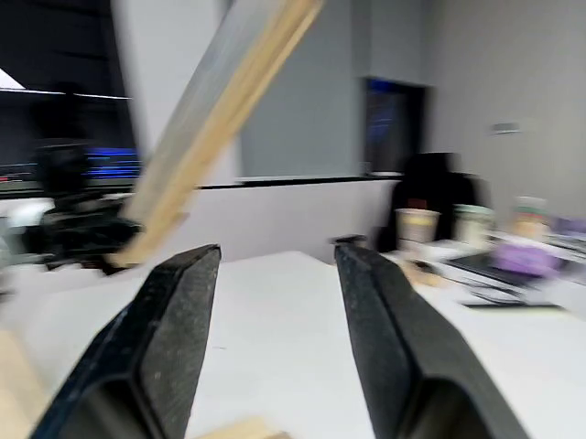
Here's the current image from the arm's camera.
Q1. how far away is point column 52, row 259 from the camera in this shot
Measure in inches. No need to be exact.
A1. Approx. 11 in.

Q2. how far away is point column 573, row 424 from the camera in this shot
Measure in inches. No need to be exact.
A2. Approx. 12 in.

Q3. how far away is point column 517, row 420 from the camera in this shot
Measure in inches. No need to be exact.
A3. Approx. 2 in.

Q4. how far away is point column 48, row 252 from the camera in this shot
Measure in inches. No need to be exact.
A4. Approx. 11 in.

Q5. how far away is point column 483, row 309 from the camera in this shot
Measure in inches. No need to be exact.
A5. Approx. 23 in.

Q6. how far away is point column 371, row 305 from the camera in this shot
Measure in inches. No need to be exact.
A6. Approx. 3 in.

